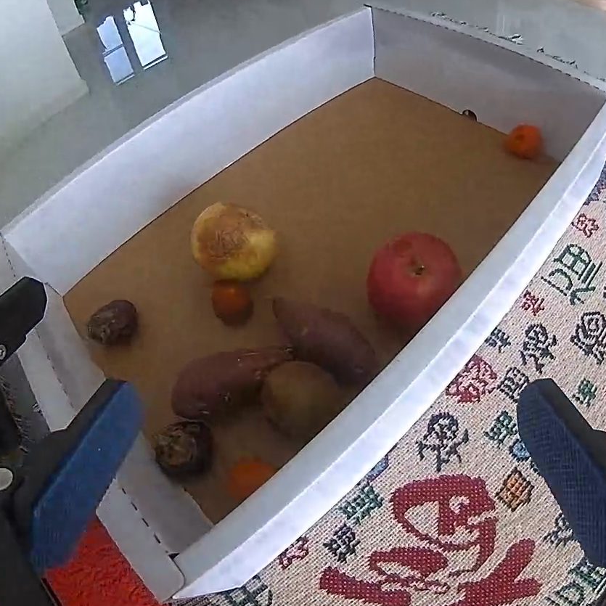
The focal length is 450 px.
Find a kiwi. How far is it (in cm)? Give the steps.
Location: (302, 397)
Edge pixels: (270, 422), (324, 371)
Size in pixels = √((324 - 270)² + (422 - 371)²) = 74 px
Actual size ≈ 4.5 cm
Depth = focal length · actual size / size in pixels = 450 · 4.5 / 74 = 27.4 cm
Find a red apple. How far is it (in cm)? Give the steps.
Location: (412, 280)
Edge pixels: (376, 314), (444, 241)
Size in pixels = √((444 - 376)² + (314 - 241)²) = 100 px
Actual size ≈ 6.7 cm
Depth = focal length · actual size / size in pixels = 450 · 6.7 / 100 = 30.1 cm
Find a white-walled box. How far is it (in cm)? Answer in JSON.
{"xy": [538, 218], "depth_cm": 24.2}
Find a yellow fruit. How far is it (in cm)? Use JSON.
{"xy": [234, 240], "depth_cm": 32.2}
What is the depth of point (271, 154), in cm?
45.0
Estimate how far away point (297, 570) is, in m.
0.22
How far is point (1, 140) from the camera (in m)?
1.51
